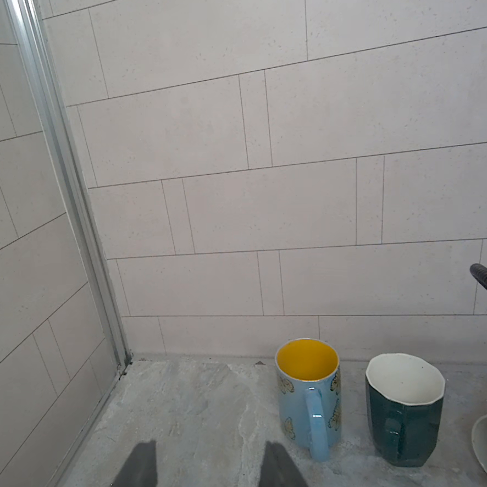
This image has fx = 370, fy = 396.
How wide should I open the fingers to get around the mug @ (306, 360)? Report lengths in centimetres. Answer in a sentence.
I'd say 7.8 cm.
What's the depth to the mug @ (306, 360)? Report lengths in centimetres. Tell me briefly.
Around 52.5 cm.
